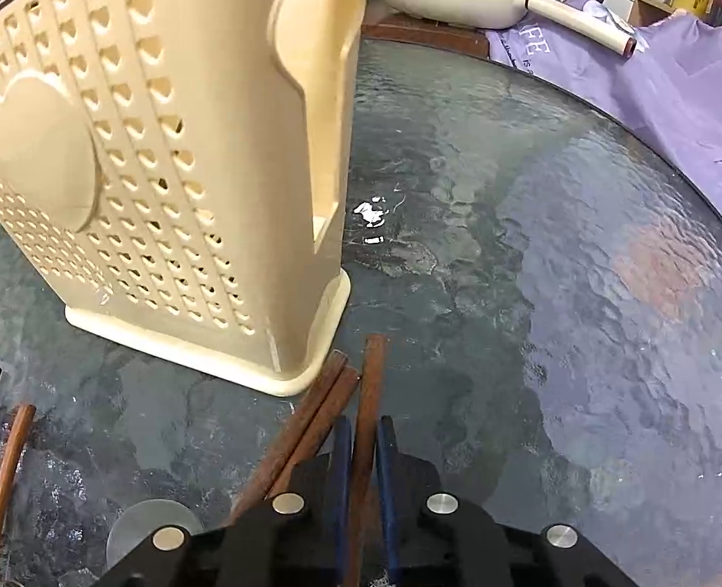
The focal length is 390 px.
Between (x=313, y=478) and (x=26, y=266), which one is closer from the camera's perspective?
(x=313, y=478)

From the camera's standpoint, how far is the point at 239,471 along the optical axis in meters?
0.118

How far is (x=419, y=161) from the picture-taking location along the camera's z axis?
0.783 feet

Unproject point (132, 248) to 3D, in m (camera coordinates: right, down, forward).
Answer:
(-0.061, -0.013, 0.091)

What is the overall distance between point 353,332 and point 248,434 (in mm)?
58

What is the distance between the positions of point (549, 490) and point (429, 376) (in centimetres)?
6.4

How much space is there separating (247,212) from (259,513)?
0.203 ft

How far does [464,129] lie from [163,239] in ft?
0.838

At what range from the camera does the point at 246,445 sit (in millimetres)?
125

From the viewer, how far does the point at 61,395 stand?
129 mm

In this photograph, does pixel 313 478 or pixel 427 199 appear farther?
pixel 427 199

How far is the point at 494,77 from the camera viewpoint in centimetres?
37.5

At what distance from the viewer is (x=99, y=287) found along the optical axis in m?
0.118

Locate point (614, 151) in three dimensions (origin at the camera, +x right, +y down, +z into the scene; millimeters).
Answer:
(233, -137, 289)

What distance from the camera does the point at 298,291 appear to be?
106 mm

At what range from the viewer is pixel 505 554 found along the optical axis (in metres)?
0.057

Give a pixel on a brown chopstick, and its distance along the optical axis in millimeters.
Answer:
(369, 381), 133 millimeters

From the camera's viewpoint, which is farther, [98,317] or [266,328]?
[98,317]
